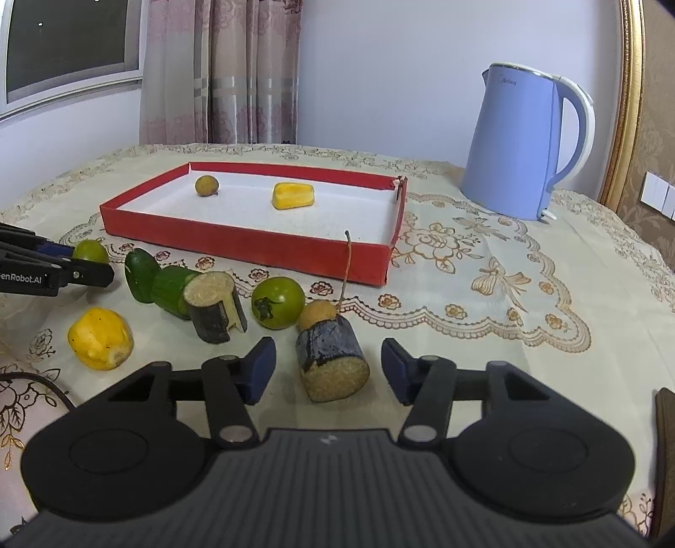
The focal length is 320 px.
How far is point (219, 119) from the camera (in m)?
0.951
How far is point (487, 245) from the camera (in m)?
0.313
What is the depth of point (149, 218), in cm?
26.4
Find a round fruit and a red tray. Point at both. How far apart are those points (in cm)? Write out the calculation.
Round fruit: pixel (277, 299), depth: about 18.7 cm
Red tray: pixel (273, 244), depth: about 24.3 cm
Gap in the image plane: about 3.9 cm
Depth gap = 24.3 - 18.7 = 5.6 cm
Distance = sqrt(gap in the image plane^2 + depth gap^2) = sqrt(3.9^2 + 5.6^2) = 6.8 cm
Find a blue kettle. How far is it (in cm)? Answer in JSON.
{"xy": [511, 174], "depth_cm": 38.9}
